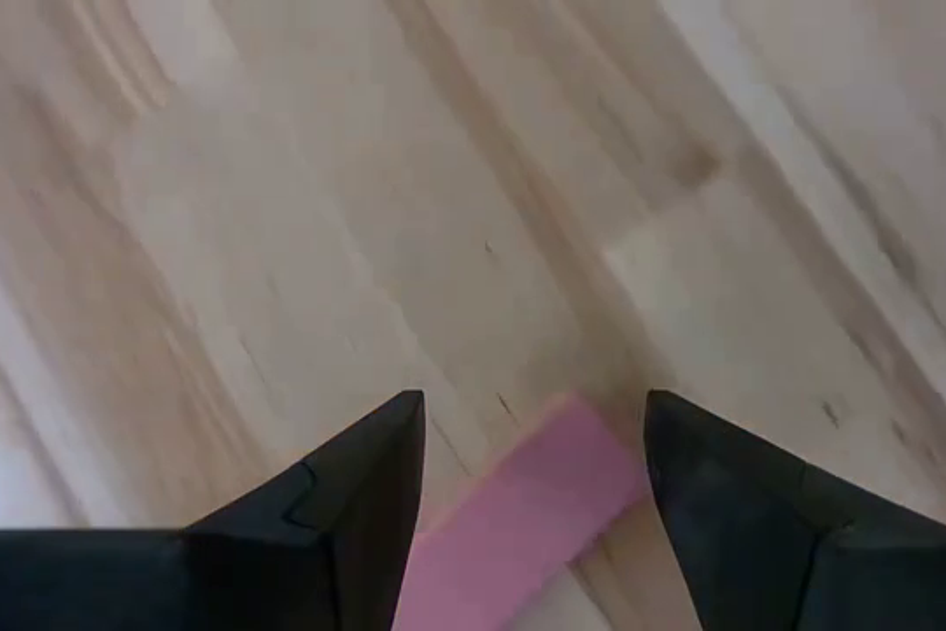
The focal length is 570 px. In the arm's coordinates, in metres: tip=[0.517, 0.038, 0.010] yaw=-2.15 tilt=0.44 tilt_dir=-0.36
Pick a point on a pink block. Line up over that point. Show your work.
Pink block: pixel (512, 516)
Where the gripper would land: (542, 412)
Offset right in the picture ≈ -0.007 m
Offset up in the picture ≈ -0.022 m
Picture right, in the arm's axes = (cos(yaw), sin(yaw)) = (cos(-2.15), sin(-2.15)) = (-0.547, -0.837)
Picture up, in the arm's axes = (-sin(yaw), cos(yaw)) = (0.837, -0.547)
Move = offset right * picture right + offset up * picture up = -0.007 * (-0.547, -0.837) + (-0.022) * (0.837, -0.547) = (-0.015, 0.018) m
Goal = tip + move = (0.517, 0.038) + (-0.015, 0.018) = (0.502, 0.056) m
Distance to move = sqrt((-0.015)^2 + 0.018^2) = 0.023 m
Lined up before moving (within 0.02 m)? 0.023 >= 0.02, so no
